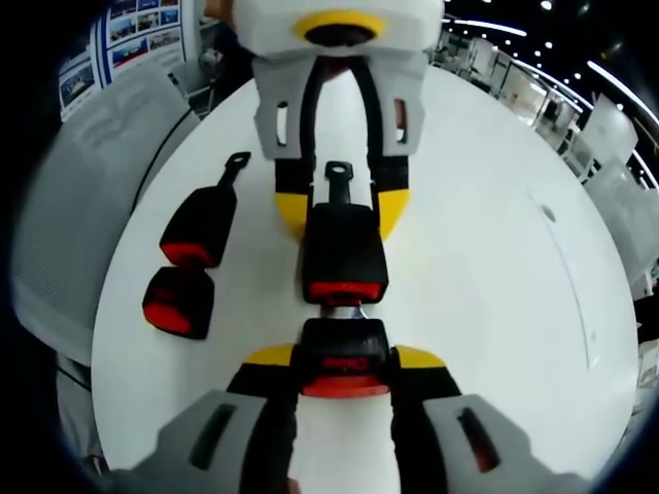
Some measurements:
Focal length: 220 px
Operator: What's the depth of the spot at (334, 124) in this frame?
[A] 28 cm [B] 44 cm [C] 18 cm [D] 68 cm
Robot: A
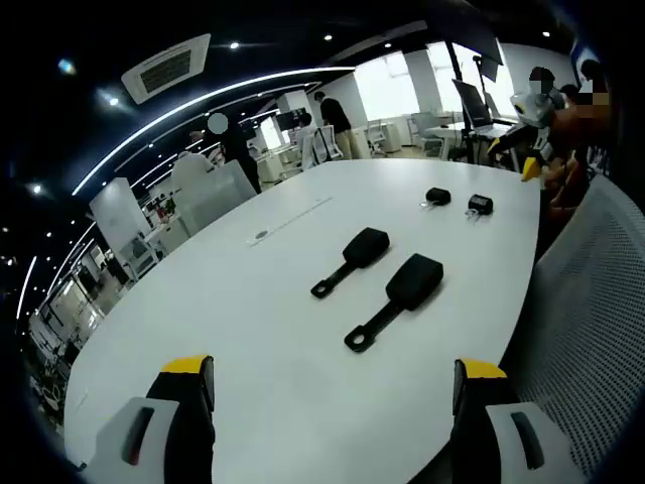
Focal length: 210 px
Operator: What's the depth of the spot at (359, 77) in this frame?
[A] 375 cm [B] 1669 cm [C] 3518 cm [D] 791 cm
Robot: A
